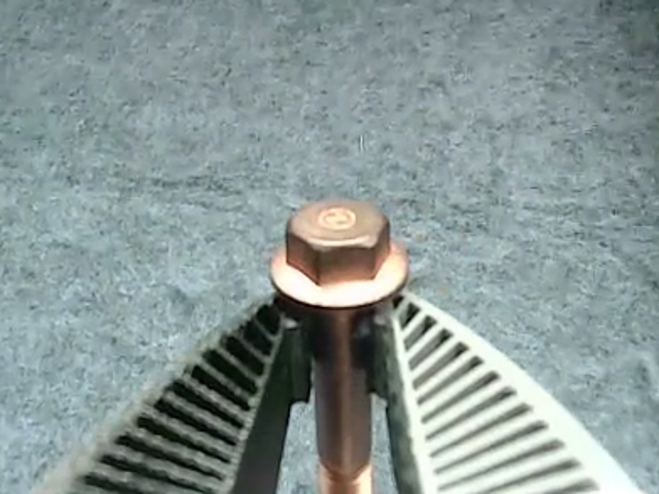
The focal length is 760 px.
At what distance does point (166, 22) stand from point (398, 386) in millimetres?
229

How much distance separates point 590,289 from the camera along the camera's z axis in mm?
219

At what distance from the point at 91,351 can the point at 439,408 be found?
0.166 m

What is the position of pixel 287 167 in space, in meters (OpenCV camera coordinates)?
(-0.014, -0.027, 0.255)

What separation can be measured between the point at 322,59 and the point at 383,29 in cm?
2.5

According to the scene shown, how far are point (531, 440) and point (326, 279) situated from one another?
4.0 centimetres

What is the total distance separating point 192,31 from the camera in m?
0.290

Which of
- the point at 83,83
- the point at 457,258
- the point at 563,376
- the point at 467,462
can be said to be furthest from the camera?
the point at 83,83

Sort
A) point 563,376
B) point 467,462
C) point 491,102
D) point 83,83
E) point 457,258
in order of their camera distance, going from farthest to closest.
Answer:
point 83,83 → point 491,102 → point 457,258 → point 563,376 → point 467,462

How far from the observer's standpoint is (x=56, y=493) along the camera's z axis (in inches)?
3.40

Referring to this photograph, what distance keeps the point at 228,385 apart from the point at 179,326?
5.44 inches

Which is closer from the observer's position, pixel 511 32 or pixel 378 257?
pixel 378 257

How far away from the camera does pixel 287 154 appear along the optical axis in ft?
0.845

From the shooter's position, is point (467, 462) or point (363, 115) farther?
point (363, 115)

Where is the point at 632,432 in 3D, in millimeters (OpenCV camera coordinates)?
(79, 48, 201)

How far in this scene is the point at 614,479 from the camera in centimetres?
8.3

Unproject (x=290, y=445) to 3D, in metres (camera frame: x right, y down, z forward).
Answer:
(-0.011, 0.055, 0.216)

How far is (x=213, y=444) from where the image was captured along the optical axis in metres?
0.094

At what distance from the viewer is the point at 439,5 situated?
274 mm

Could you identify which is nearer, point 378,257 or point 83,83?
point 378,257

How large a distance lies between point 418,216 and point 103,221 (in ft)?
0.348

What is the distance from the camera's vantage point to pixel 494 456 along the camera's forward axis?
0.294ft

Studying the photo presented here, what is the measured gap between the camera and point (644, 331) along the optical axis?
0.211 m
